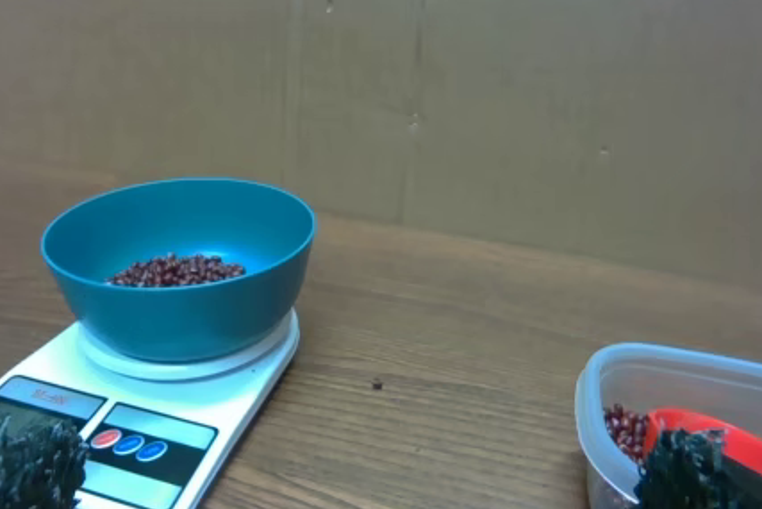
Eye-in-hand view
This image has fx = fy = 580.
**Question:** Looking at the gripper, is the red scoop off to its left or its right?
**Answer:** Right

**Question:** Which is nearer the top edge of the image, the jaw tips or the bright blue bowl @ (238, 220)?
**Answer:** The bright blue bowl @ (238, 220)

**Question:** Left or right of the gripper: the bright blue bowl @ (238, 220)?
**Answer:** Left

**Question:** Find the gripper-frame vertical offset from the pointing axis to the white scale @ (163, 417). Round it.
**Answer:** Down: 15 cm

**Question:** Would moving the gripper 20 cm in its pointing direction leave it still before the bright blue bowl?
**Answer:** Yes

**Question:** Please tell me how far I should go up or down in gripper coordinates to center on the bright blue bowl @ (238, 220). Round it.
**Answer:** Down: 10 cm

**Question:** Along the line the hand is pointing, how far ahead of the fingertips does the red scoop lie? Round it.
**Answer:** 15 cm

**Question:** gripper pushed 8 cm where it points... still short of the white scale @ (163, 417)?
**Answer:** Yes

